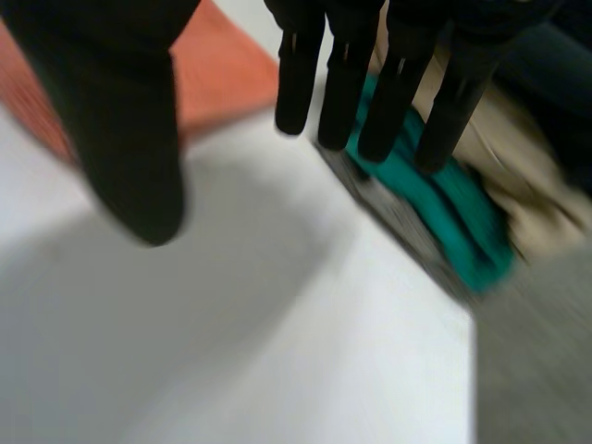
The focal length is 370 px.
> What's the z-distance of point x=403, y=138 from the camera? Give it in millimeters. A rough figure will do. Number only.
245
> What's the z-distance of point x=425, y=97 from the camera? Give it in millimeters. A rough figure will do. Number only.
229
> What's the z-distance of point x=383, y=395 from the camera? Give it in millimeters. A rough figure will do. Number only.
191
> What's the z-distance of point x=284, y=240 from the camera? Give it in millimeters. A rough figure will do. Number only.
203
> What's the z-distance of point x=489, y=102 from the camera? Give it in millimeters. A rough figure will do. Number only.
216
